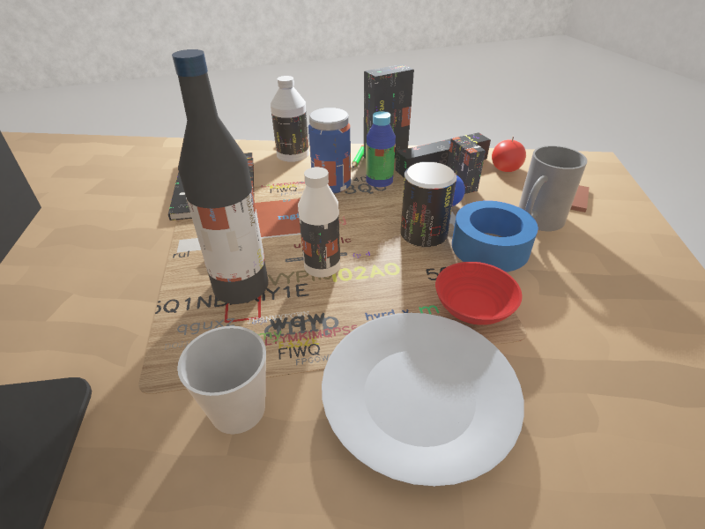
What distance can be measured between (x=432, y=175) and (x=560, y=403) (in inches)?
13.08

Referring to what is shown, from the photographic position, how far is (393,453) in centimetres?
42.2

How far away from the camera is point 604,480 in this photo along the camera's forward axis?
16.27 inches

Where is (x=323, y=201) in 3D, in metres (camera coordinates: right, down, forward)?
(-0.036, -0.079, 0.562)

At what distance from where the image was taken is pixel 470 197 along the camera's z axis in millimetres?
794

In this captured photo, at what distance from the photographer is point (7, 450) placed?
426mm

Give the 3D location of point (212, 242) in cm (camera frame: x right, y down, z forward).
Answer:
(-16.5, -2.7, 52.7)

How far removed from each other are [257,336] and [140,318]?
226 mm

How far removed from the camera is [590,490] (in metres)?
0.406

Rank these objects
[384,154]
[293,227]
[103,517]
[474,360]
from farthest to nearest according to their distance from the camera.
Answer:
[384,154] > [293,227] > [474,360] > [103,517]

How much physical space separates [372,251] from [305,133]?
0.344 m

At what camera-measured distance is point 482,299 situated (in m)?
0.590

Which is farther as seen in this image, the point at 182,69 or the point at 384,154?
the point at 384,154

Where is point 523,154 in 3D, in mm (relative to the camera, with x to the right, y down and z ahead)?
(317, -204, 829)

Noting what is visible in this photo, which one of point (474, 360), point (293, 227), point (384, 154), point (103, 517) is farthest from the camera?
point (384, 154)

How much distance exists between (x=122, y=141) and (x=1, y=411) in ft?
2.261

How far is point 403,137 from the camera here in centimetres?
89.2

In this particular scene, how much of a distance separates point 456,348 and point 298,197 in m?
0.414

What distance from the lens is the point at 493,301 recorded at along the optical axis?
0.585 metres

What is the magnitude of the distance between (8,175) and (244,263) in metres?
0.279

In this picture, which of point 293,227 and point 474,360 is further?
point 293,227

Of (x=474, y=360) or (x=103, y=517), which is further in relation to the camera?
(x=474, y=360)

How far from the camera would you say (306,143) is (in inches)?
35.47
